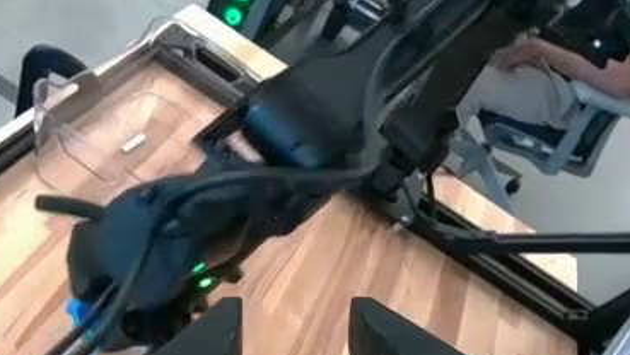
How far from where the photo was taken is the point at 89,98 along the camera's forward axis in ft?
2.16

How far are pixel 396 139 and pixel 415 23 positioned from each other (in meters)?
0.34

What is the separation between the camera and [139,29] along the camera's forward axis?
2.24m

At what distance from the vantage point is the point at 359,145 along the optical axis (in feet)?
1.15

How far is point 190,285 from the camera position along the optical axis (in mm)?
377

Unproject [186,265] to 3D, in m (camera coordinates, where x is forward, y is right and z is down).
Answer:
(0.304, -0.073, 0.050)

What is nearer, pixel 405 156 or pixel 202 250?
pixel 202 250

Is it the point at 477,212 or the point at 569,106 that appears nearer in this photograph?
the point at 477,212

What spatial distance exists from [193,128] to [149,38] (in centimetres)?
15.5

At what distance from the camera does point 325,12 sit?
2673mm

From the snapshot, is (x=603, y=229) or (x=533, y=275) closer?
(x=533, y=275)

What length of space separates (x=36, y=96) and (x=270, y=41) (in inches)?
74.73

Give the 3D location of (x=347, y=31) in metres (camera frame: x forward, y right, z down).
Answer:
(2.682, 0.141, -0.675)

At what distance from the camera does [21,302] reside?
46.8 cm

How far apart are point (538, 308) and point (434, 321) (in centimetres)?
19.8

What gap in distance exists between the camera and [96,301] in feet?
1.08

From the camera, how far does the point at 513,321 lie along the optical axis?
2.556 feet

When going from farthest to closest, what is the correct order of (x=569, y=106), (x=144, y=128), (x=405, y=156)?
(x=569, y=106), (x=405, y=156), (x=144, y=128)

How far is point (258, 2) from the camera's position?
2.16 m

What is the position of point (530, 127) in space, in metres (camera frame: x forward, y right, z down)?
(2.126, 0.772, -0.177)

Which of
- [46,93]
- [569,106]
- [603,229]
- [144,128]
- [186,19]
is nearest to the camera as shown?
[46,93]

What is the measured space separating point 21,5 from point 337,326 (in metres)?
1.94

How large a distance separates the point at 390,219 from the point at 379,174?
7.2 centimetres
